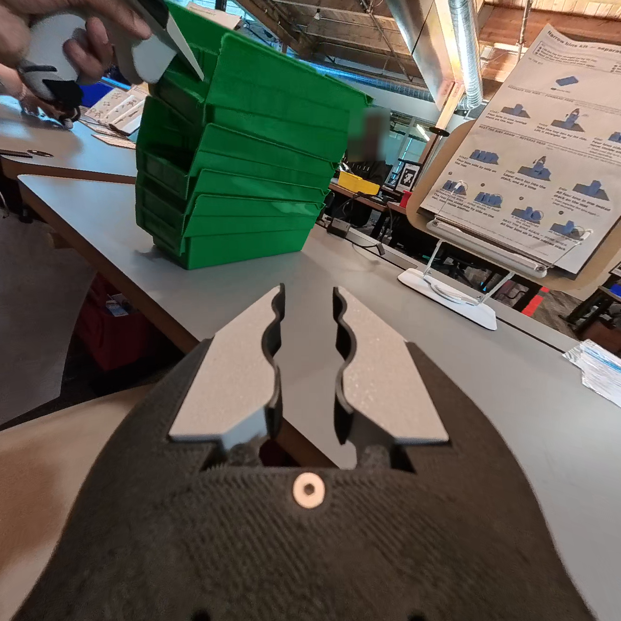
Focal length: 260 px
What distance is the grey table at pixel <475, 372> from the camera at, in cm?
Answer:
37.2 cm
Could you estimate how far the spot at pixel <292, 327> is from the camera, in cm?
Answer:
31.5 cm
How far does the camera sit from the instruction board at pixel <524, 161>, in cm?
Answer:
47.5 cm
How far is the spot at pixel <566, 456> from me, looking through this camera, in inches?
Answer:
11.2 in
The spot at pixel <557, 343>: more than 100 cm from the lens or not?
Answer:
no
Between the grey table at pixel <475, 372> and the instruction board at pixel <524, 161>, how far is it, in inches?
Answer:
15.9 in
